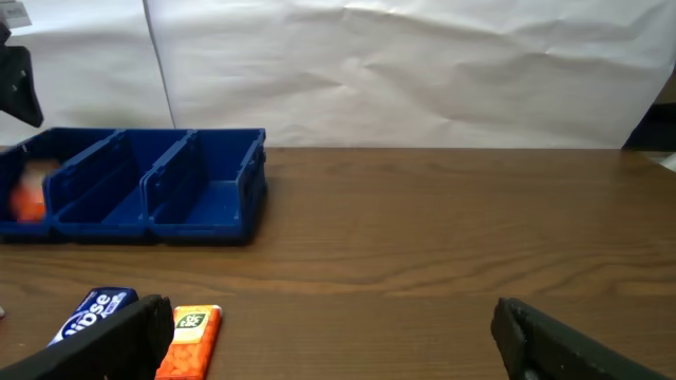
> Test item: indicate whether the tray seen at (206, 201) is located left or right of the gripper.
Left
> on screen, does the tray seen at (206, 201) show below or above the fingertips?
Above
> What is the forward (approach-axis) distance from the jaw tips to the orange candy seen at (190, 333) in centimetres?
~10.5cm
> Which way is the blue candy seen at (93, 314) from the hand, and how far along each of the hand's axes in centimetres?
Left: 18.7cm, down: 13.1cm and forward: 11.0cm
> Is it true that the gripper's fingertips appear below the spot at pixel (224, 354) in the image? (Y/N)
N
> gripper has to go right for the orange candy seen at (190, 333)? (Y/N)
N
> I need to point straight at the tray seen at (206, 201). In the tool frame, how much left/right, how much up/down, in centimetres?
Left: 17.7cm and down: 15.1cm
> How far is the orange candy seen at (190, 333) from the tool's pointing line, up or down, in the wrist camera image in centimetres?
Down: 14.4cm
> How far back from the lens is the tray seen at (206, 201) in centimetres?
~45.5cm
